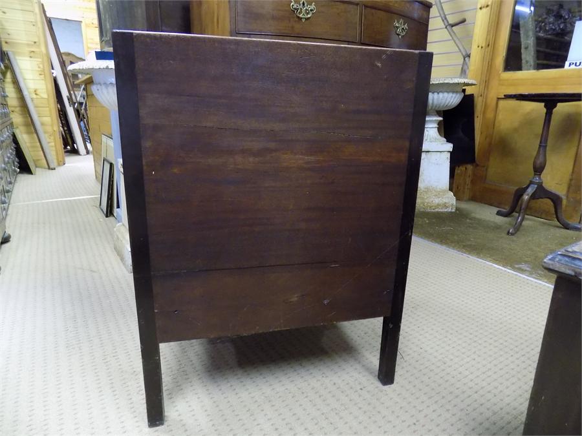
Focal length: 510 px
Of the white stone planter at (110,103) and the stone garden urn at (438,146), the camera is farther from the stone garden urn.
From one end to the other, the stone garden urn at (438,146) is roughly 0.89 m.
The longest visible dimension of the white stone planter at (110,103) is 0.96 m.
